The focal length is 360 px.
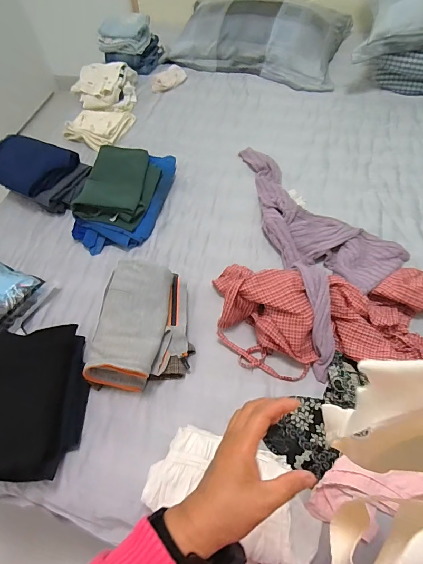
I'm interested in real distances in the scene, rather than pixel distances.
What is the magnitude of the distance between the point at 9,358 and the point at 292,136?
111.3 cm

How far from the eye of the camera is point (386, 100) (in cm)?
133.3

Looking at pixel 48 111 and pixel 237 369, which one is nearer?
pixel 237 369

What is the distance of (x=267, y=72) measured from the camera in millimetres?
1479

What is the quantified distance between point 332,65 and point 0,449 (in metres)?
1.76

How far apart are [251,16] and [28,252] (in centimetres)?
131.9

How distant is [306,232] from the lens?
96.0 cm

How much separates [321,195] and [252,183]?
0.21 m

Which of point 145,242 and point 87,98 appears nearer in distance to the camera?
point 145,242

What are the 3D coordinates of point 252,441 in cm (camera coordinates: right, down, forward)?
(3.8, 14.6, 32.4)

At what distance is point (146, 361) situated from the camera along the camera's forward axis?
72.5 cm

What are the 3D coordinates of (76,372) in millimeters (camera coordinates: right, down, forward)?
(-299, 201, 784)

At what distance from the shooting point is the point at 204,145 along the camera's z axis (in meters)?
1.28

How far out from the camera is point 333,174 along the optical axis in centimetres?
114.5

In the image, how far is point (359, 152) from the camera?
3.902 ft

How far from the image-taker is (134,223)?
3.284 ft

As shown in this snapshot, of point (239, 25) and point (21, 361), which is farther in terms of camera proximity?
point (239, 25)

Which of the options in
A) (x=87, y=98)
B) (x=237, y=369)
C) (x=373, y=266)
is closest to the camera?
(x=237, y=369)

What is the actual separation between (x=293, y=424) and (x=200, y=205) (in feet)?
2.26

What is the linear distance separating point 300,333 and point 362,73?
129.1 centimetres

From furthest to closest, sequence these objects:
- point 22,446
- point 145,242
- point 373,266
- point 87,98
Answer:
point 87,98, point 145,242, point 373,266, point 22,446

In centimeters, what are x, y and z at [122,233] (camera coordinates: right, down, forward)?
(-25.3, -13.6, 100.4)

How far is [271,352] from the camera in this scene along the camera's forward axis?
826mm
